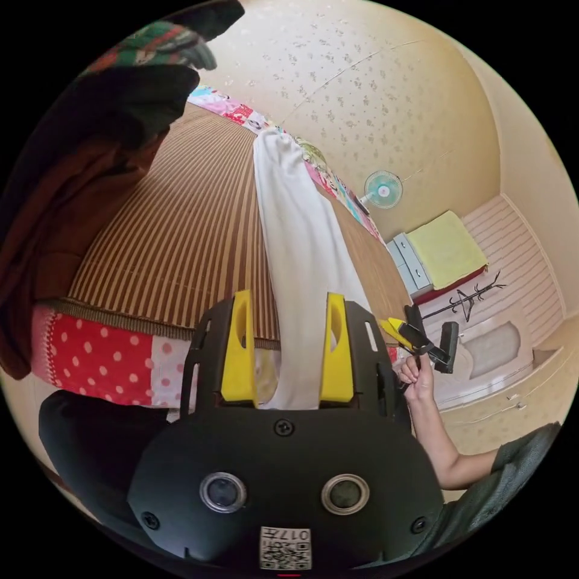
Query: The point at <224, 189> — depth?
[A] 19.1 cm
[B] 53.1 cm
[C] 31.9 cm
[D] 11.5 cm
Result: [C] 31.9 cm
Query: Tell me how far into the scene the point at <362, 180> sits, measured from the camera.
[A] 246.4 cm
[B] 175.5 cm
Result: [B] 175.5 cm
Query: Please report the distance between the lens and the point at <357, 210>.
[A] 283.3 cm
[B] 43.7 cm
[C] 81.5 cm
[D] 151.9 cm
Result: [D] 151.9 cm
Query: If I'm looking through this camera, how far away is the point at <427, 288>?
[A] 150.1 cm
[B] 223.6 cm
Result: [B] 223.6 cm
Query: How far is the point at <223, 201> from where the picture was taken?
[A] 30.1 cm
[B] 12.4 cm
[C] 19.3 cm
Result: [A] 30.1 cm
